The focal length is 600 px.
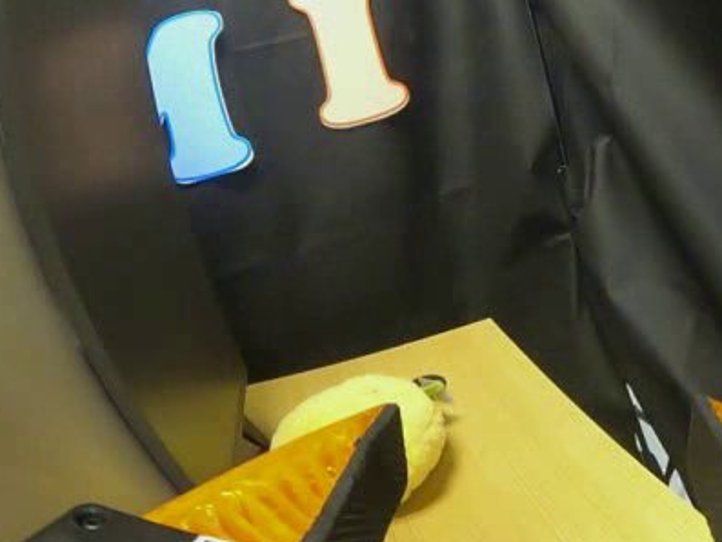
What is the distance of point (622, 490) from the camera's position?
477 mm

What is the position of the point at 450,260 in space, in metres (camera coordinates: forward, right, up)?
(1.119, 0.172, 0.021)

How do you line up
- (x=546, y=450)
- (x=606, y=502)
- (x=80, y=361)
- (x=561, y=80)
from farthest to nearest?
(x=561, y=80) > (x=546, y=450) > (x=606, y=502) > (x=80, y=361)

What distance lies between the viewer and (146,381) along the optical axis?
16.24 inches

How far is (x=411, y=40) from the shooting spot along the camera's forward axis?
1.002 m

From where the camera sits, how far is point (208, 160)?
2.858 feet

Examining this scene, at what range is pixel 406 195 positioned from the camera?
3.460 ft

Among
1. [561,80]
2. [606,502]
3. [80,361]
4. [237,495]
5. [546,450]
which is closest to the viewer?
[237,495]

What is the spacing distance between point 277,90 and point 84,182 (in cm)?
60.2

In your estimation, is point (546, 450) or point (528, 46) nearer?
point (546, 450)

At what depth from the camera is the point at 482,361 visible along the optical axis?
803 mm

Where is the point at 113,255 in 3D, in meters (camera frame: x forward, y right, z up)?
(0.420, -0.192, 0.005)

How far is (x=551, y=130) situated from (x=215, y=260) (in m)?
0.629

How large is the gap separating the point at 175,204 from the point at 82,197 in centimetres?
25.1

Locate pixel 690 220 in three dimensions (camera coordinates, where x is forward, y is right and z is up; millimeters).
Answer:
(690, 440, 67)

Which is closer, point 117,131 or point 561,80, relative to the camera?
point 117,131

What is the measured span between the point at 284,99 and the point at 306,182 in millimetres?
162

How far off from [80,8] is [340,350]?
30.77 inches

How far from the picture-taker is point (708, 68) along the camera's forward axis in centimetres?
59.6

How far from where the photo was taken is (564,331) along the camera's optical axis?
3.431 feet

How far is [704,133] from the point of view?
2.092 feet

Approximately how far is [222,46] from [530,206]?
0.620 m

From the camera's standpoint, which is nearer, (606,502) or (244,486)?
(244,486)
